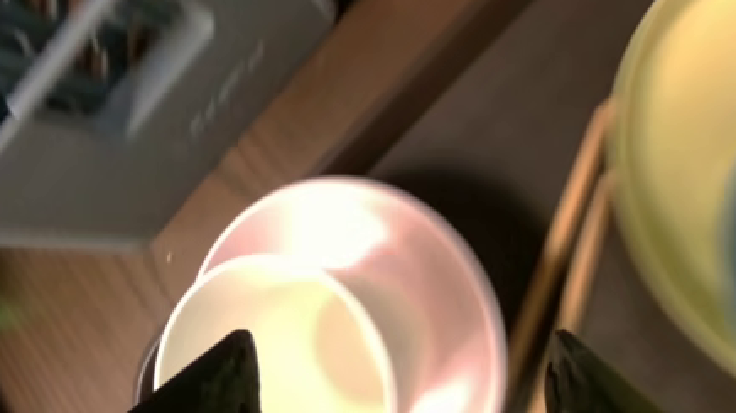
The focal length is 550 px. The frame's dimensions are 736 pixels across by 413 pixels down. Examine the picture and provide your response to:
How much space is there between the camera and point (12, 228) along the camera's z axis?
21.5 centimetres

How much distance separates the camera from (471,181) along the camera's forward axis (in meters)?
0.23

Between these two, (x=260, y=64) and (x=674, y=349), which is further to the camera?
(x=260, y=64)

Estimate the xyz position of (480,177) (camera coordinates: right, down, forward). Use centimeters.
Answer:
(4.7, -1.2, 22.4)

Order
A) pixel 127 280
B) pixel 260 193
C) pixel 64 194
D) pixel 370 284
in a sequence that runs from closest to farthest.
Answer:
pixel 370 284 → pixel 64 194 → pixel 260 193 → pixel 127 280

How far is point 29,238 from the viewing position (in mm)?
225

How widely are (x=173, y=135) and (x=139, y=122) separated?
0.02 m

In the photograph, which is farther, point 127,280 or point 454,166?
point 127,280

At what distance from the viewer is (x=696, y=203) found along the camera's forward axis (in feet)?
0.63

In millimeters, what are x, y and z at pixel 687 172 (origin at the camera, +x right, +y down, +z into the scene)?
(117, -12, 192)

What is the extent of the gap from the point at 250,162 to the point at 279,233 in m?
0.08

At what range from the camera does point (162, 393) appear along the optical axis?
7.8cm

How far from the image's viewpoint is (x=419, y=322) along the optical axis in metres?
0.17

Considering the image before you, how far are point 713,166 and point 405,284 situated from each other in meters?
0.12

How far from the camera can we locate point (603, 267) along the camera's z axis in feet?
0.67

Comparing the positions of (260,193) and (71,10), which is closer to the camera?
(260,193)

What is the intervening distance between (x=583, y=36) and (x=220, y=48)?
145 mm

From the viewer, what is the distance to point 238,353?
0.09 meters

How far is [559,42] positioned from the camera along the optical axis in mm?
215

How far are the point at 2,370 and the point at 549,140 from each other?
311mm

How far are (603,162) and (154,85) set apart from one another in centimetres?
17.6

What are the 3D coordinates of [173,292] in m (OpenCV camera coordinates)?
(-0.095, 0.042, 0.277)

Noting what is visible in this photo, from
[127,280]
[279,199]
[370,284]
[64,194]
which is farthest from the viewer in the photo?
[127,280]
